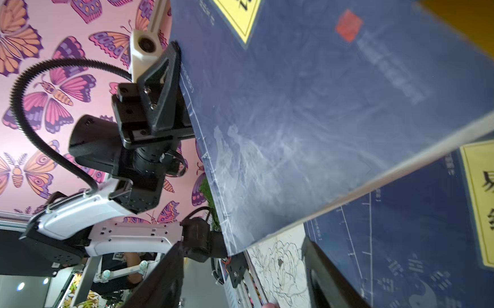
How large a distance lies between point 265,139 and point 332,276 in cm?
5.6

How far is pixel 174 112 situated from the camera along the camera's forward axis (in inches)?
7.65

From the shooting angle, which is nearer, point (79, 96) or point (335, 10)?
point (335, 10)

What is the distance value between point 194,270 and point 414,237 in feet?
2.54

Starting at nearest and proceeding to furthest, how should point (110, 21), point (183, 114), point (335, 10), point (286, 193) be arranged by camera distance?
1. point (335, 10)
2. point (286, 193)
3. point (183, 114)
4. point (110, 21)

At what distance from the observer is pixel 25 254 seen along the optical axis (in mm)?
671

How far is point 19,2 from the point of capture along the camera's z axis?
491 millimetres

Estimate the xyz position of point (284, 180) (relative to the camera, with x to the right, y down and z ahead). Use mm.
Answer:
(16, 11, 83)

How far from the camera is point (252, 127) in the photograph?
0.10 meters

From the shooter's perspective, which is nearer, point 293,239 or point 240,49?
point 240,49

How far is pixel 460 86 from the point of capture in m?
0.04

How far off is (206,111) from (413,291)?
22.8cm

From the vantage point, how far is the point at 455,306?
0.504 ft

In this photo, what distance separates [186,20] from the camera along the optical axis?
0.480 ft

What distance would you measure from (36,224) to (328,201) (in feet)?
1.67

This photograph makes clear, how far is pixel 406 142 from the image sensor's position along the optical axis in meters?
0.05

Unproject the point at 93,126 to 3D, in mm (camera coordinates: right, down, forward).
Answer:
(-203, -34, 247)
